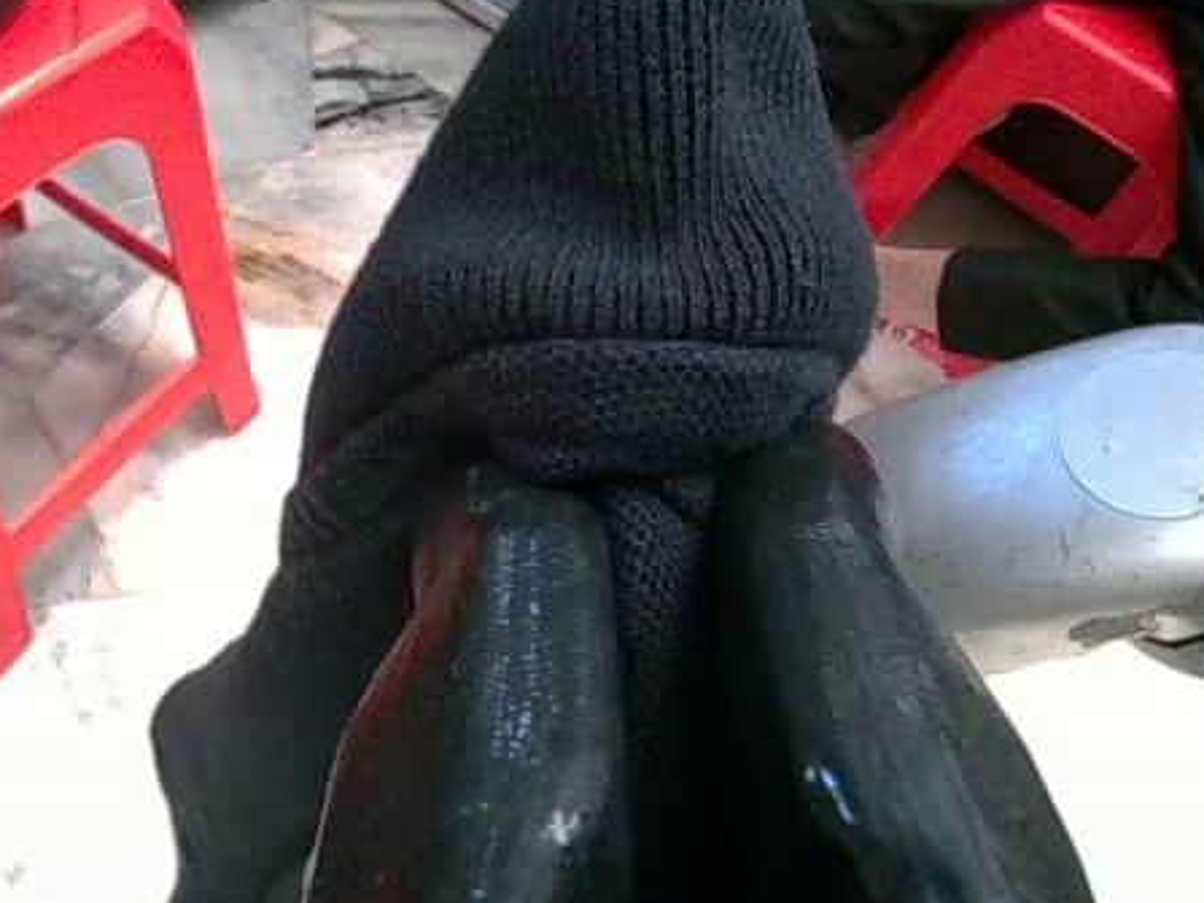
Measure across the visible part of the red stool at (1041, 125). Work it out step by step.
Real span ≈ 23.2 cm
Opposite edges: (892, 120), (1174, 131)
Span in the image = √((1174 - 892)² + (131 - 120)²) = 282 px
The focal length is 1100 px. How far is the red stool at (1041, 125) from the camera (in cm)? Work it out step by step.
Depth = focal length · real span / span in the image = 1100 · 23.2 / 282 = 90.5 cm
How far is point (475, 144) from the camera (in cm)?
9.5
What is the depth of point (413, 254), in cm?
9.5
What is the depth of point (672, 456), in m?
0.08
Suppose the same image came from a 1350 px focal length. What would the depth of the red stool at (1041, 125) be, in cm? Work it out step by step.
Depth = focal length · real span / span in the image = 1350 · 23.2 / 282 = 111.1 cm
